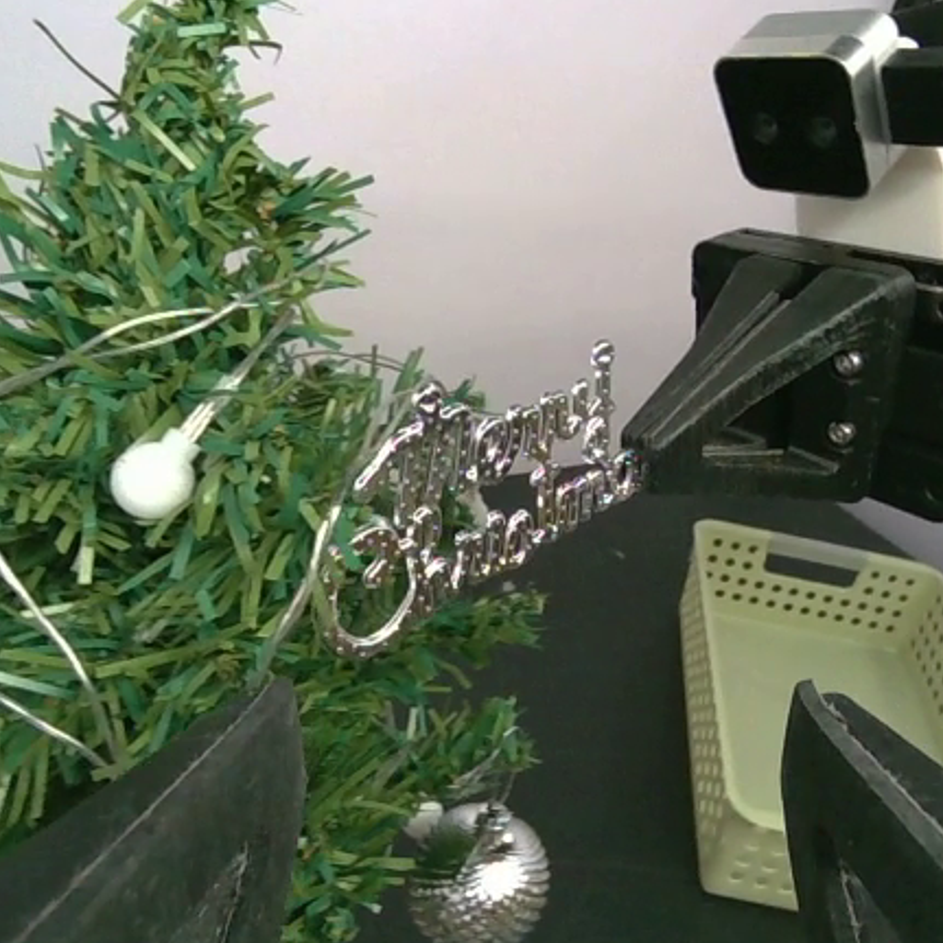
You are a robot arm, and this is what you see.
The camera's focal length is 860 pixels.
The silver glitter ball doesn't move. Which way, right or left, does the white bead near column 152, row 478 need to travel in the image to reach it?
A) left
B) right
B
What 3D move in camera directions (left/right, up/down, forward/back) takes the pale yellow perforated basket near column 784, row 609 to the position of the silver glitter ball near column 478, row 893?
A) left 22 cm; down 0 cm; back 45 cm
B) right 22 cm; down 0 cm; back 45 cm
A
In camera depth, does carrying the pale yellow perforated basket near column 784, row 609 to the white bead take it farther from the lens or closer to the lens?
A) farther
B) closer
B
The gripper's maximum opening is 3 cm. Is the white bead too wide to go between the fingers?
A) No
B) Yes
A
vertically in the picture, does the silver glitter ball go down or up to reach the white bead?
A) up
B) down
A
